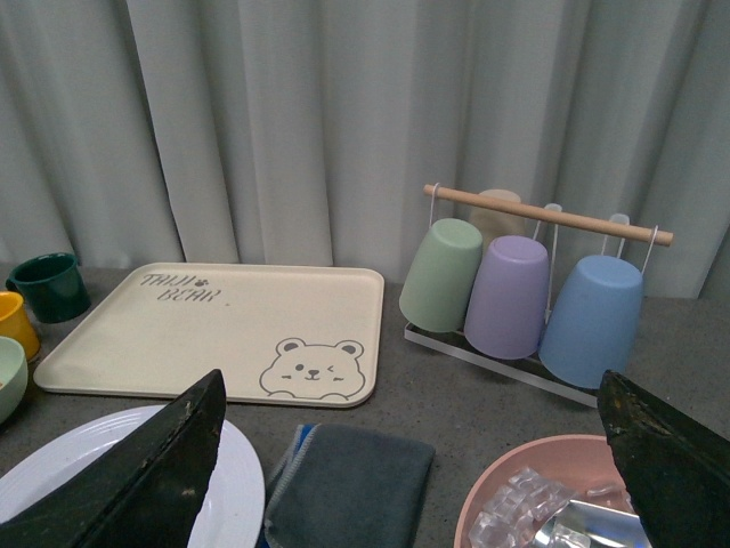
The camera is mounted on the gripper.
end effector lateral offset to the grey-blue cloth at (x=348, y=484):
Left 0.9 inches.
the grey-blue cloth depth estimate:
14.6 inches.
